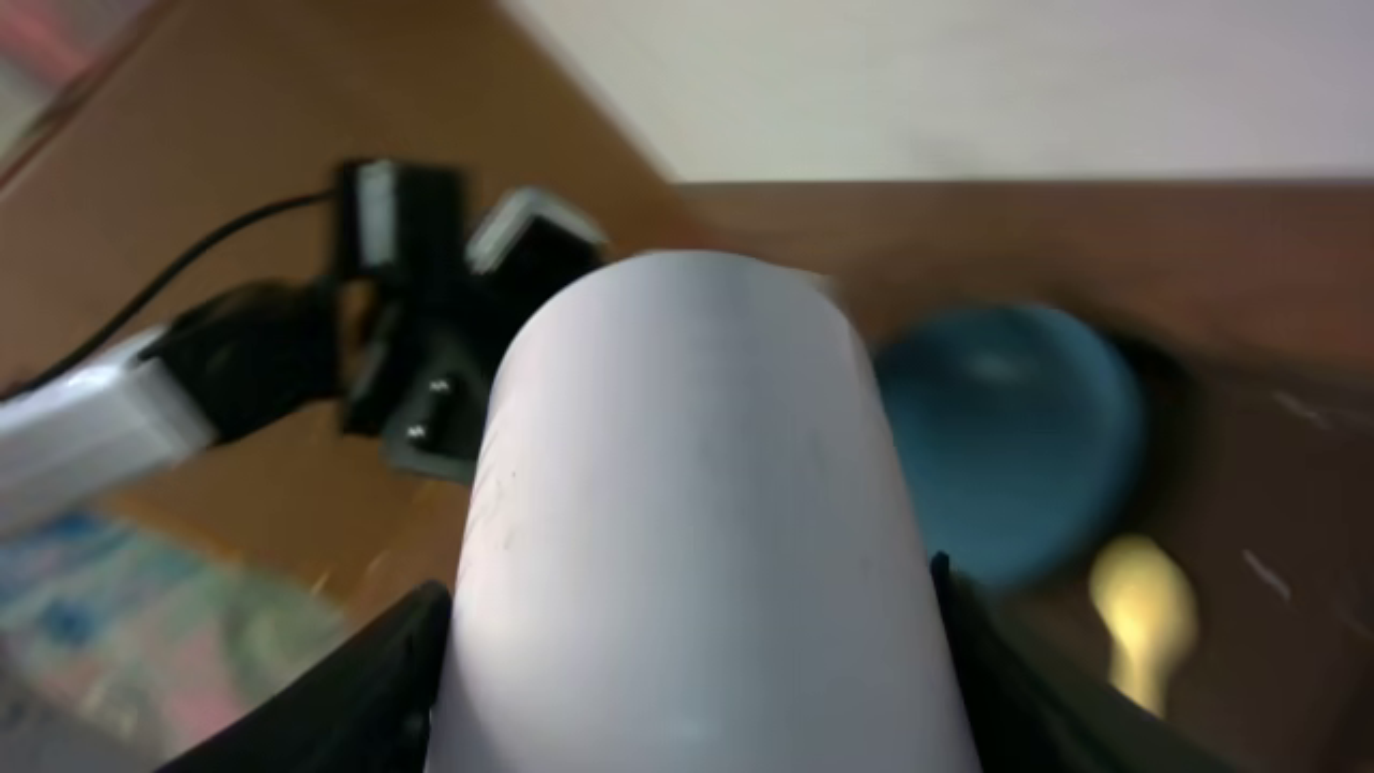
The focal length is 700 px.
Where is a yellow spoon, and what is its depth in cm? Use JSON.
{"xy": [1143, 591], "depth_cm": 33.1}
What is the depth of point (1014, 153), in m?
0.550
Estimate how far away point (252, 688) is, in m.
1.014
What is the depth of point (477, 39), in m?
0.872
